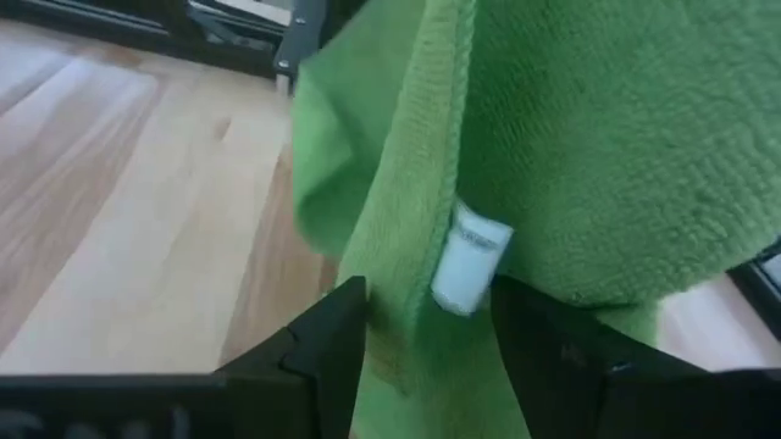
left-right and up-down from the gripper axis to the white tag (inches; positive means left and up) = [-0.3, +0.6]
